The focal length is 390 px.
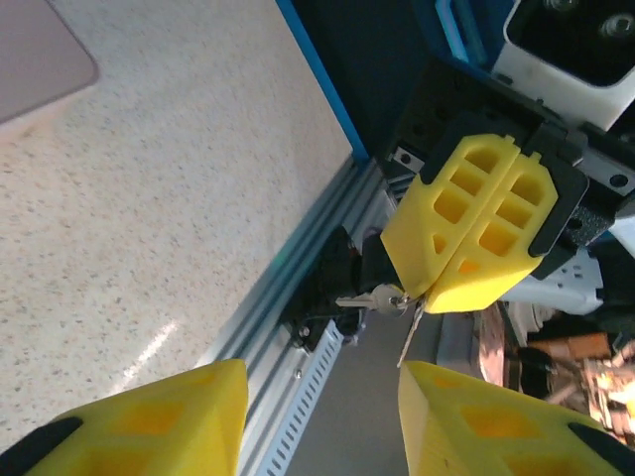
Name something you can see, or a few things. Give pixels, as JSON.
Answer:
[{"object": "small silver key", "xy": [374, 297]}]

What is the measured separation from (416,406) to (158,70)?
425 mm

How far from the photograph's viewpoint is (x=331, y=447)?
50.3 centimetres

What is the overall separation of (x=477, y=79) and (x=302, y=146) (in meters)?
0.440

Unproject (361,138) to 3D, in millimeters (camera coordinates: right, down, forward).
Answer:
(85, -191, 745)

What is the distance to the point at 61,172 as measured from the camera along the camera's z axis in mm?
309

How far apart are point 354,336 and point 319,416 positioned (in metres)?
0.127

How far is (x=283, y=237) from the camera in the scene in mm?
506

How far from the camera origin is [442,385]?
0.076m

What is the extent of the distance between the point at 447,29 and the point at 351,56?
0.161 meters

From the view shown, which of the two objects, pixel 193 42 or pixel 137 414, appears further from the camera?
pixel 193 42

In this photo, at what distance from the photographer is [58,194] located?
0.305m

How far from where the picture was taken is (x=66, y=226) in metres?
0.306

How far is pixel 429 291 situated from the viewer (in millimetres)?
126

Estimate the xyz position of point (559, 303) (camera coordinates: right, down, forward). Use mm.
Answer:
(263, 72, 416)

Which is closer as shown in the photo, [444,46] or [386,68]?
[444,46]

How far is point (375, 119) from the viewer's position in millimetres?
712

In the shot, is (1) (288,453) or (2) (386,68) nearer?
(1) (288,453)
